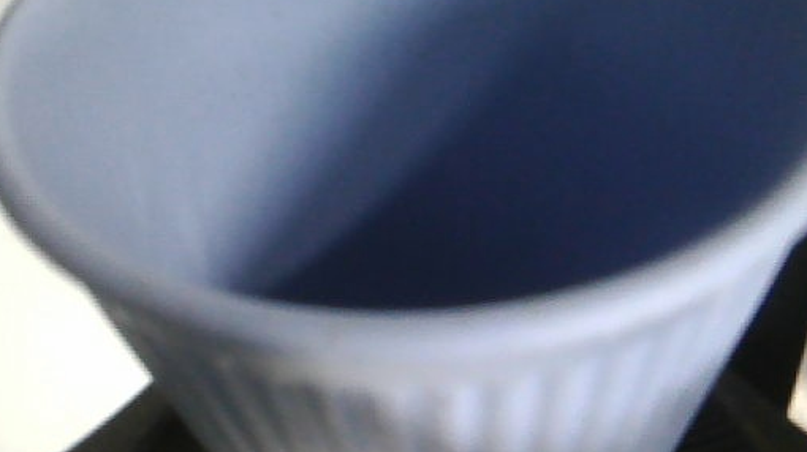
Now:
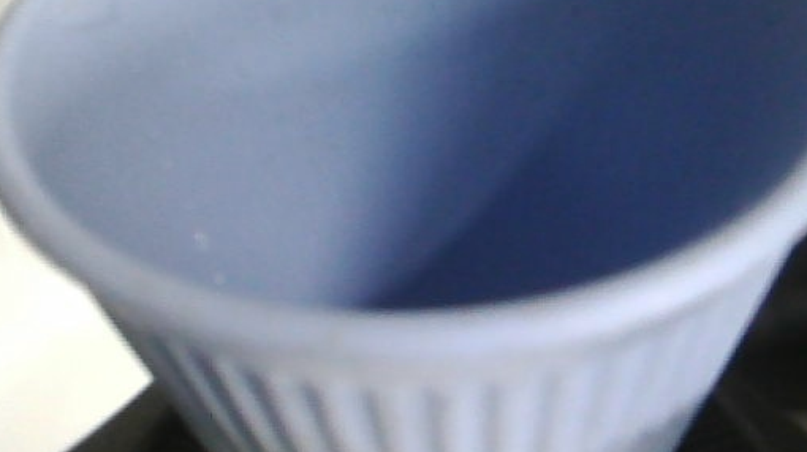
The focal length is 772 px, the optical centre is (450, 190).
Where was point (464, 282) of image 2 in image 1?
hidden
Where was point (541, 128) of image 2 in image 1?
hidden
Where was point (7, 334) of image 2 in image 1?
out of view
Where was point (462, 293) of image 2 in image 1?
hidden
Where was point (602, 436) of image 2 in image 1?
on the gripper
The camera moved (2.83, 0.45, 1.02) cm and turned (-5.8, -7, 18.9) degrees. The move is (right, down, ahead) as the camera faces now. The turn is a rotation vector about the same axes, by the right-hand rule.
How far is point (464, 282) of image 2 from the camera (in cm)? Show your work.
In image 1: hidden, so can't triangulate
Depth by eye ~ 14.7 cm
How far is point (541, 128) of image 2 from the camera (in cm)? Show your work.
In image 1: hidden, so can't triangulate
Depth by eye ~ 12.7 cm
